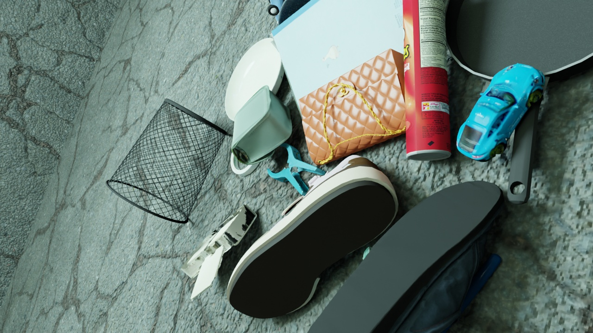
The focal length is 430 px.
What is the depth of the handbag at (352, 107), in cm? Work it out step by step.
Edges: (302, 126), (404, 85)
True size across the view: about 15.4 cm
Size in the image = sqrt((404 - 302)^2 + (126 - 85)^2) = 110 px
Distance from the camera = focal length * true size / size in the image = 430 * 15.4 / 110 = 60.2 cm
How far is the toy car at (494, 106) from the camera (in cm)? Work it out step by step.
Edges: (532, 66), (466, 156)
True size across the view: about 11.1 cm
Size in the image = sqrt((532 - 466)^2 + (156 - 66)^2) = 112 px
Distance from the camera = focal length * true size / size in the image = 430 * 11.1 / 112 = 42.6 cm
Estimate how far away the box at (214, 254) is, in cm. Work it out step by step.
Edges: (257, 215), (191, 292)
True size across the view: about 16.7 cm
Size in the image = sqrt((257 - 191)^2 + (292 - 215)^2) = 101 px
Distance from the camera = focal length * true size / size in the image = 430 * 16.7 / 101 = 71.1 cm
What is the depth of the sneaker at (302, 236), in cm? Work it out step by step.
Edges: (234, 308), (382, 172)
True size across the view: about 28.1 cm
Size in the image = sqrt((382 - 234)^2 + (308 - 172)^2) = 201 px
Distance from the camera = focal length * true size / size in the image = 430 * 28.1 / 201 = 60.1 cm
